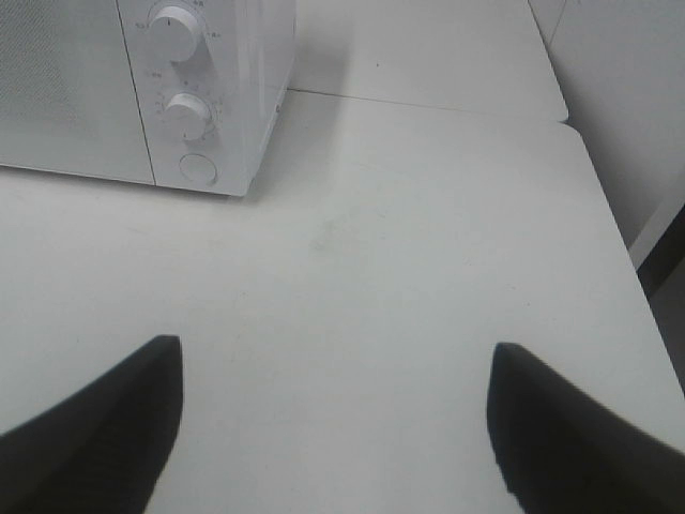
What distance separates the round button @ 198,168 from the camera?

roughly 51.3 centimeters

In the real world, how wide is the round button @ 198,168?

roughly 3.4 centimeters

